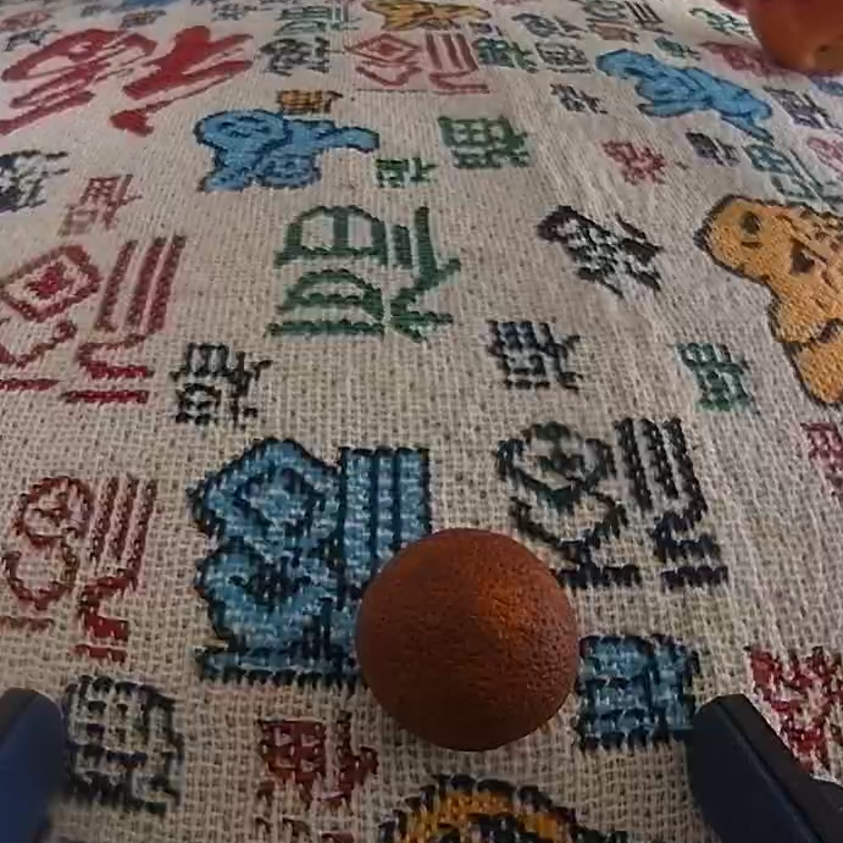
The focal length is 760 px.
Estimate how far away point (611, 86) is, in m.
0.256
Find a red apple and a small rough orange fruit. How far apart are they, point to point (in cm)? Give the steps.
Red apple: pixel (817, 23), depth ≈ 25.8 cm
Small rough orange fruit: pixel (465, 634), depth ≈ 9.3 cm
Difference in the image plane ≈ 30.8 cm
Depth difference = 25.8 − 9.3 = 16.5 cm
Total distance = √(difference in the image plane² + depth difference²) = √(30.8² + 16.5²) = 34.9 cm
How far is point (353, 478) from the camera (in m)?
0.142
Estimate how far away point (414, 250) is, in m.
0.186
